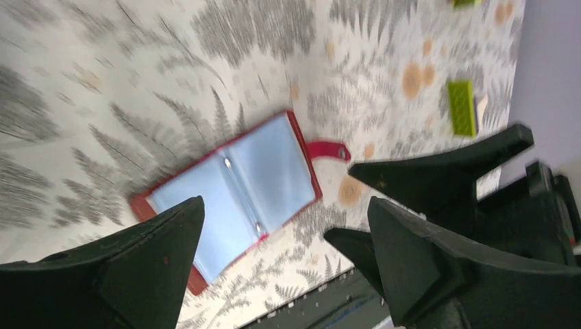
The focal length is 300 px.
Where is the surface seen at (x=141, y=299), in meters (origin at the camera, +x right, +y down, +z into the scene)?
(-0.045, 0.039, 0.087)

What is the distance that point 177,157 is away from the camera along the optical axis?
0.754ft

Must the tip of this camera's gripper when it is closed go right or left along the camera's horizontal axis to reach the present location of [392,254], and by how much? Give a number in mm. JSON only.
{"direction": "right", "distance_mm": 42}

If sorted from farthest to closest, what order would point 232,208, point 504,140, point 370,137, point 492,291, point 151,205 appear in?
point 370,137
point 232,208
point 151,205
point 504,140
point 492,291

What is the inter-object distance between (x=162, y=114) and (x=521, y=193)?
0.240 meters

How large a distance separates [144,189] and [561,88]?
2.429ft

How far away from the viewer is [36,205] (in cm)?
18.3

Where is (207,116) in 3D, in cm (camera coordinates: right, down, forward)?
(-6.8, -4.2, 23.8)

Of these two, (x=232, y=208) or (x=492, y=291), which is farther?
(x=232, y=208)

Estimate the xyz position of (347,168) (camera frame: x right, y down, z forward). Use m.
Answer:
(0.066, 0.001, 0.348)

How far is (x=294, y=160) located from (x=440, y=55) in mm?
298

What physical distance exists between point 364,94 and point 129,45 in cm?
24.2

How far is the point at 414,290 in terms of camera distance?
9.6 centimetres

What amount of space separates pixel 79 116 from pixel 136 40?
0.063 m

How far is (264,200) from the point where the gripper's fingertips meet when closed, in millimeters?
127

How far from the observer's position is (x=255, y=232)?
0.277 meters

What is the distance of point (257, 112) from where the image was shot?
0.264m

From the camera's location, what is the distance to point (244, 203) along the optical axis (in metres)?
0.263

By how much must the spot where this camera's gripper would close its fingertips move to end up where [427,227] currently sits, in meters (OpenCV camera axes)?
(0.049, 0.002, -0.048)

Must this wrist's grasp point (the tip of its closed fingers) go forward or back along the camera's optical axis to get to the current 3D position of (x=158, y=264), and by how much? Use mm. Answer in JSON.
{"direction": "back", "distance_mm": 52}

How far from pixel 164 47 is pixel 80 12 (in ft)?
0.164

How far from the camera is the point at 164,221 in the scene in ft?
0.345

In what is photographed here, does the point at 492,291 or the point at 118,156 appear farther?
the point at 118,156

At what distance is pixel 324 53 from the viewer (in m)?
0.296

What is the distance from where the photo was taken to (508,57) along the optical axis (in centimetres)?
56.6

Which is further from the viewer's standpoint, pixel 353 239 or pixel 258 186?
pixel 258 186

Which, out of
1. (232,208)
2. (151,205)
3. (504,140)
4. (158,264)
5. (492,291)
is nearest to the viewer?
(492,291)
